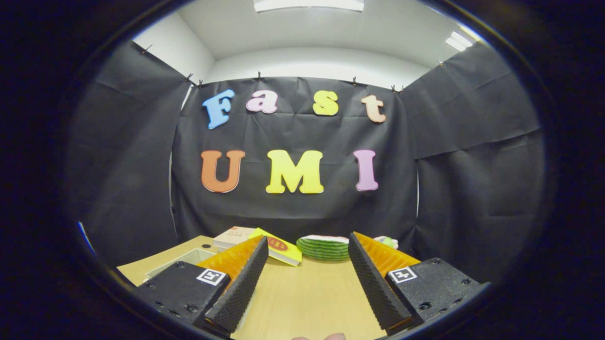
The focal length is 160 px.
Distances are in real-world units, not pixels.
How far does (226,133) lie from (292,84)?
696mm

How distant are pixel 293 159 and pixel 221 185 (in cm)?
54.1

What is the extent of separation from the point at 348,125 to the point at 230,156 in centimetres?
88.6

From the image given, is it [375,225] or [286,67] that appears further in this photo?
[286,67]

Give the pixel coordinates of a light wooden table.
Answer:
[306,298]

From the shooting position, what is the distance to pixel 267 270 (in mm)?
549

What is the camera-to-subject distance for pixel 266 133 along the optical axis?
1.11 metres

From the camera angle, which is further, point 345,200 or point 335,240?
point 345,200

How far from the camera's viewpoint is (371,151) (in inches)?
43.45

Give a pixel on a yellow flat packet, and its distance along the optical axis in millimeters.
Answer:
(281,249), 649 millimeters

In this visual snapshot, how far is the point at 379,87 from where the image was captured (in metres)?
1.21

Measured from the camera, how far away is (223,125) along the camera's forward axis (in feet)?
3.63

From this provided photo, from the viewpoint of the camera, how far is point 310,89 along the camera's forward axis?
118.2 cm

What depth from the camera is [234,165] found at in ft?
3.46

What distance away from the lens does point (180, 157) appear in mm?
996

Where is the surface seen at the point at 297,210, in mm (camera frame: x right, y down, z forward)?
(-34, 297, 1015)

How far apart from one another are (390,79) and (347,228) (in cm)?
168.5

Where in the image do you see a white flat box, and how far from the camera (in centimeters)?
[234,234], 69.5 centimeters

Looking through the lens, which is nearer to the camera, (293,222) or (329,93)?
(293,222)

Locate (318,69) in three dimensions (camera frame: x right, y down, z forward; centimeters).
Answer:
(14.6, -111.6, 129.3)
